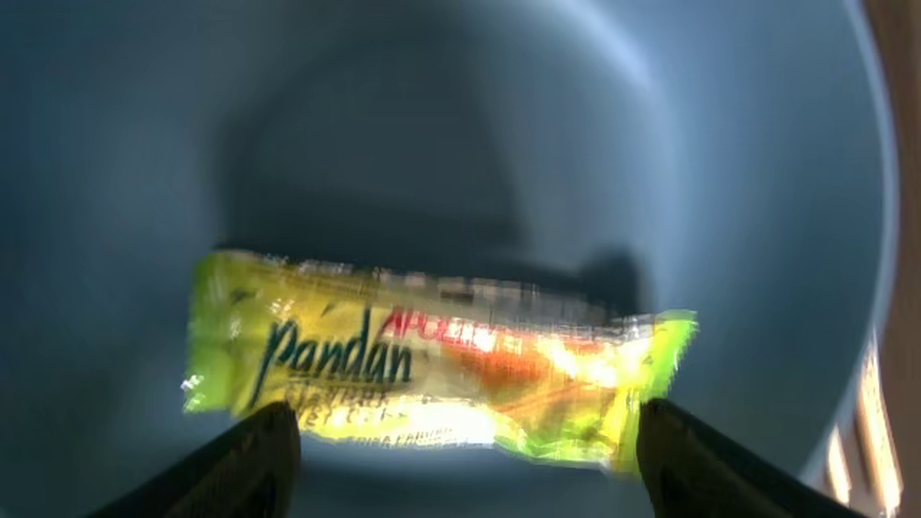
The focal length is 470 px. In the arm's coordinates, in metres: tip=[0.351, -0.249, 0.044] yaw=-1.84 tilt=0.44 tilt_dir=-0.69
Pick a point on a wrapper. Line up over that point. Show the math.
Wrapper: at (405, 369)
Spot straight below the gripper: (438, 379)
Gap right in the picture ~ -0.009 m
Gap up in the picture ~ 0.003 m
Picture right, in the arm's axes = (cos(yaw), sin(yaw)) = (cos(-1.84), sin(-1.84)) = (-0.266, -0.964)
Picture up, in the arm's axes = (-sin(yaw), cos(yaw)) = (0.964, -0.266)
Move = gap right * picture right + gap up * picture up = -0.009 * (-0.266, -0.964) + 0.003 * (0.964, -0.266) = (0.005, 0.008) m
Target = tip + move = (0.351, -0.249) + (0.005, 0.008) = (0.356, -0.241) m
Length of the move = sqrt(0.005**2 + 0.008**2) = 0.009 m
Lined up already (within 0.02 m)? 0.009 < 0.02, so yes
